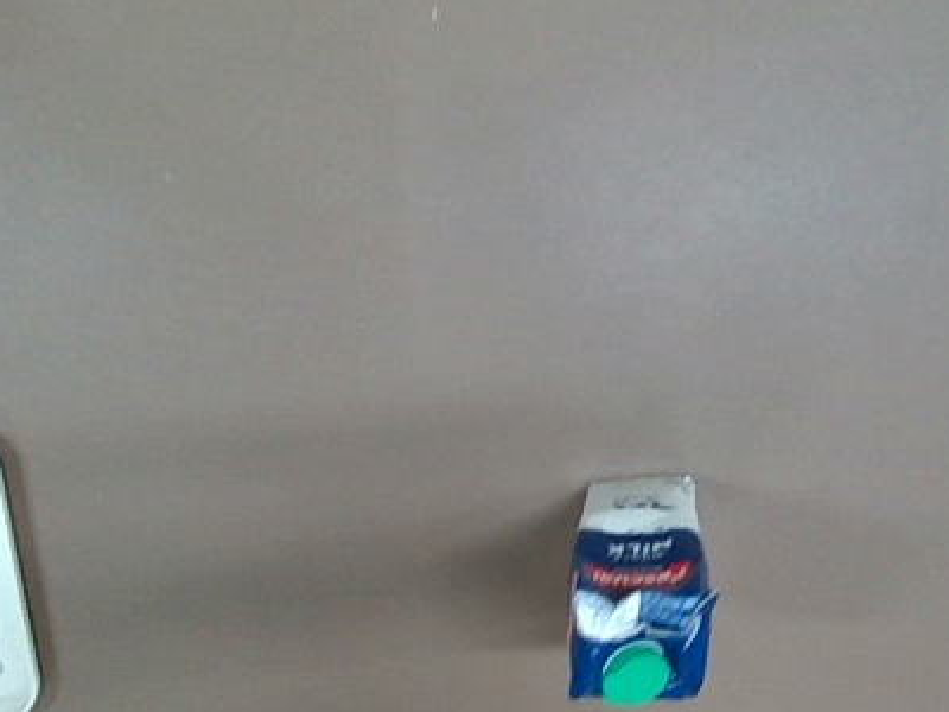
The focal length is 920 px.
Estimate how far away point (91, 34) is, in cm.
57.5
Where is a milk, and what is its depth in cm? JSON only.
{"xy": [641, 620], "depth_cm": 44.8}
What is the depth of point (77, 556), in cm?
63.8
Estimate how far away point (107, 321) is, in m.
0.608
